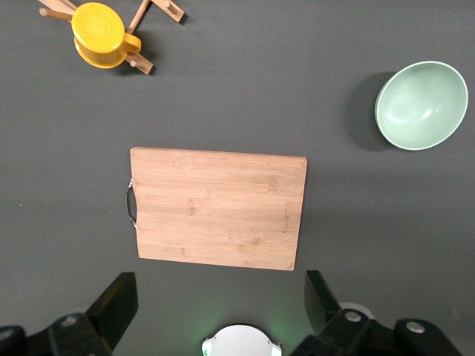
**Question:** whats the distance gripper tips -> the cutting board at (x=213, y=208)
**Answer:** 40.0 centimeters

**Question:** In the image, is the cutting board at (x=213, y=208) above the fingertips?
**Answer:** yes

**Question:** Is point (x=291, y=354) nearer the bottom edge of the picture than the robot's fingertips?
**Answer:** yes

